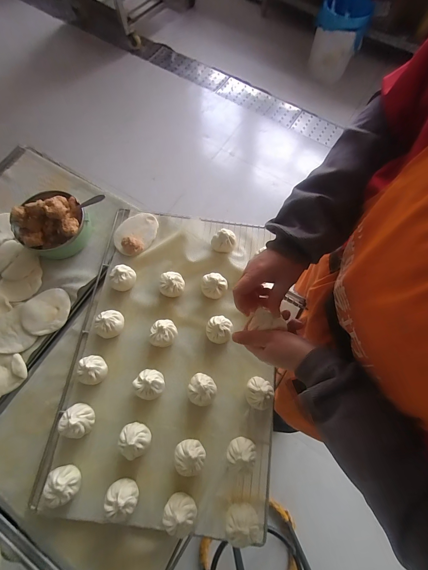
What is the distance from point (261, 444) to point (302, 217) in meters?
0.403

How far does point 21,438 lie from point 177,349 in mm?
317

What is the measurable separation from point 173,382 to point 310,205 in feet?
1.274

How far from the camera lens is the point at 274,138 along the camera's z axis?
70.41 inches

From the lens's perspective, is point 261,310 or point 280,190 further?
point 280,190

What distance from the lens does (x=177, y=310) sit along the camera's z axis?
0.569m

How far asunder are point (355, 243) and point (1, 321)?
655mm

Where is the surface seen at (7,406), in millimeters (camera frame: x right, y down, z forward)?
(-384, 226, 507)

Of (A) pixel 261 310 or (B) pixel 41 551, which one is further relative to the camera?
(B) pixel 41 551

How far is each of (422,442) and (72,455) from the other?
510mm

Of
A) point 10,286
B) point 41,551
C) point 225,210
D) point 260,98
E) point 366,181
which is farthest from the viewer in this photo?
point 260,98

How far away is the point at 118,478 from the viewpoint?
45.7 centimetres

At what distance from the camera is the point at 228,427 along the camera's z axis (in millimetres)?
504

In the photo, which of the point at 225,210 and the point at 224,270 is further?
the point at 225,210

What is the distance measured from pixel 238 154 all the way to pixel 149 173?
0.592 meters

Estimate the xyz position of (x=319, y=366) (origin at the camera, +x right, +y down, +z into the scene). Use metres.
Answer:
(0.128, 0.098, 0.331)

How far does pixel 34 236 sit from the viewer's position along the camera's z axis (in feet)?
1.815

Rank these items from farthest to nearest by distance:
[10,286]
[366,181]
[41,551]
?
[10,286] > [41,551] > [366,181]

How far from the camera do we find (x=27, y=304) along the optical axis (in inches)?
22.29

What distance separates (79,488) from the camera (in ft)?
1.470

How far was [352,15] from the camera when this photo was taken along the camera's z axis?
157.8cm

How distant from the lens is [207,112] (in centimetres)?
184.5

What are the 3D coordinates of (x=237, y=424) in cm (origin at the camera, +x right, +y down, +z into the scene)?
(4.4, 25.8, 50.5)
